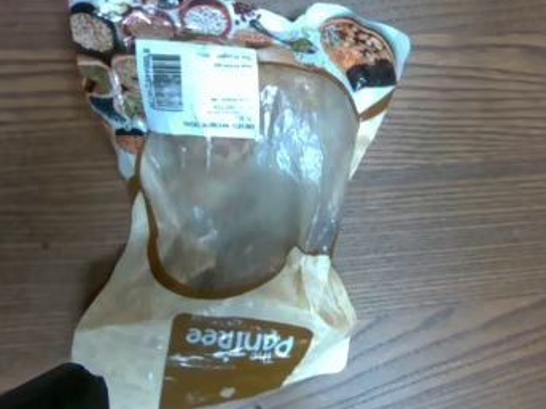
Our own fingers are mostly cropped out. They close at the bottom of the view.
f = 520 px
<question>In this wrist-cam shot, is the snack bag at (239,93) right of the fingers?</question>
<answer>Nope.</answer>
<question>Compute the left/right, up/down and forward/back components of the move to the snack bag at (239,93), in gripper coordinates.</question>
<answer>1.8 in left / 0.9 in up / 5.8 in forward.</answer>
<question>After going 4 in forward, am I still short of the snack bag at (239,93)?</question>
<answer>Yep.</answer>
